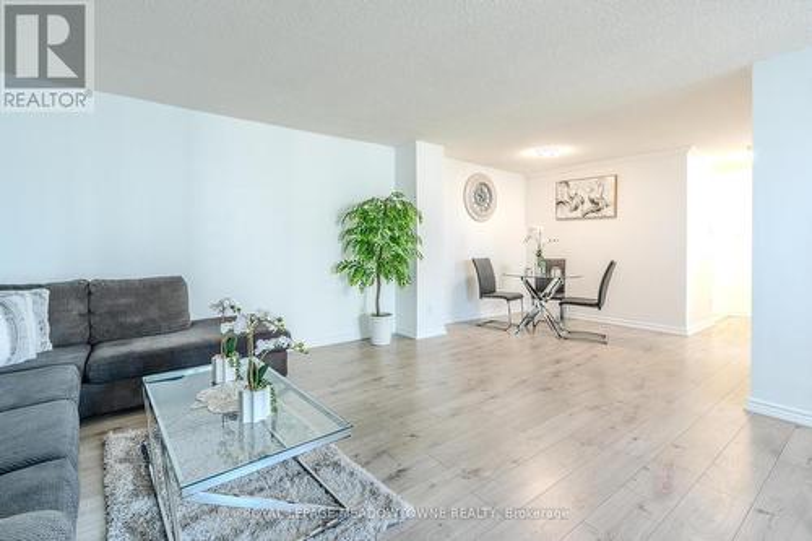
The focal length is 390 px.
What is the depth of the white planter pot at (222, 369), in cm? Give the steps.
Edges: (220, 354), (220, 384)
Physical size ≈ 15.8 cm
Size in pixels = 384 - 354 = 30 px
Distance from the camera = focal length * physical size / size in pixels = 390 * 15.8 / 30 = 205.4 cm
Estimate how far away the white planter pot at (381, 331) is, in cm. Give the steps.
Edges: (381, 313), (381, 346)
Physical size ≈ 36.5 cm
Size in pixels = 346 - 313 = 33 px
Distance from the camera = focal length * physical size / size in pixels = 390 * 36.5 / 33 = 431.4 cm
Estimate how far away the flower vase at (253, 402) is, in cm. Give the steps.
Edges: (256, 389), (256, 423)
Physical size ≈ 14.2 cm
Size in pixels = 423 - 389 = 34 px
Distance from the camera = focal length * physical size / size in pixels = 390 * 14.2 / 34 = 162.9 cm
